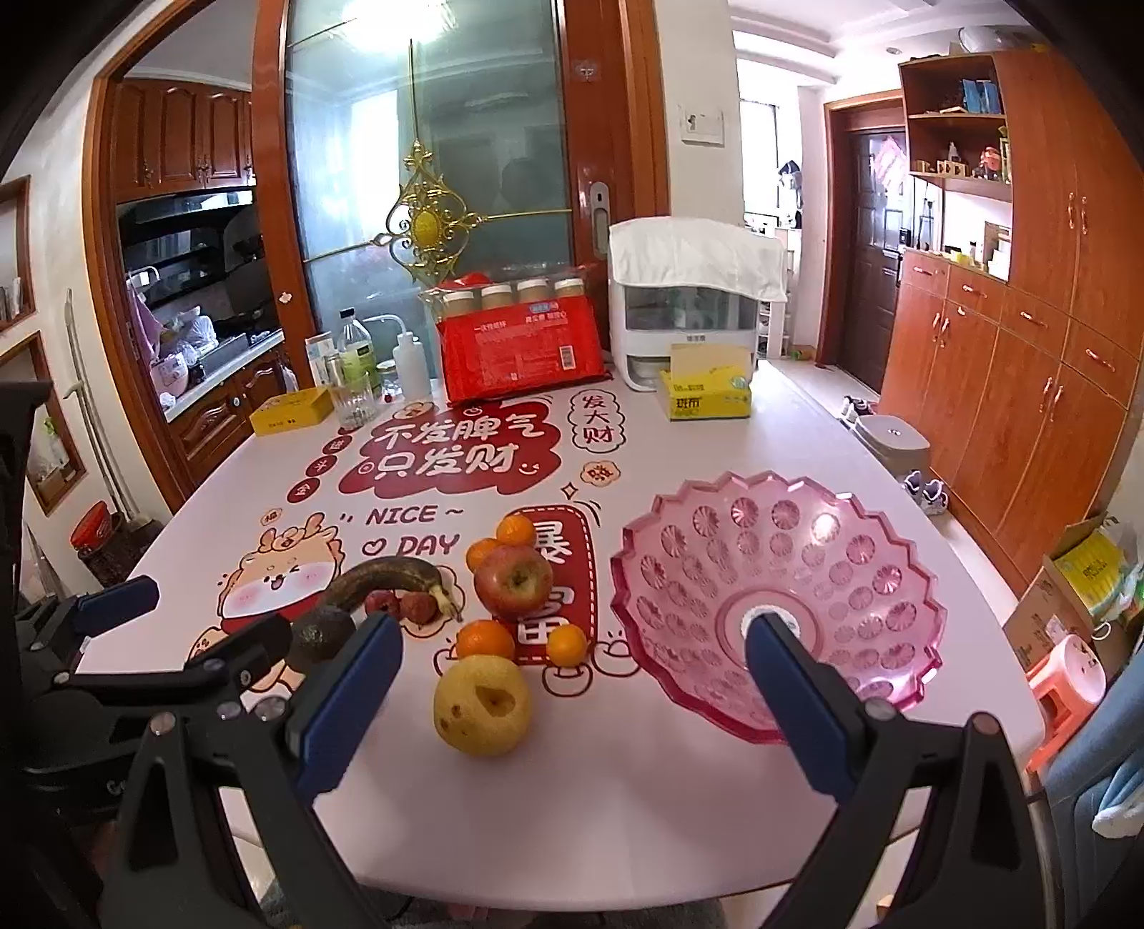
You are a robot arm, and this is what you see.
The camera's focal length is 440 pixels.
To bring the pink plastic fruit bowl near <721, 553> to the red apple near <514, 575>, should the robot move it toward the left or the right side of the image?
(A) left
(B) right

(A) left

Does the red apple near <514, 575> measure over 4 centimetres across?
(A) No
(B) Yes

(B) Yes

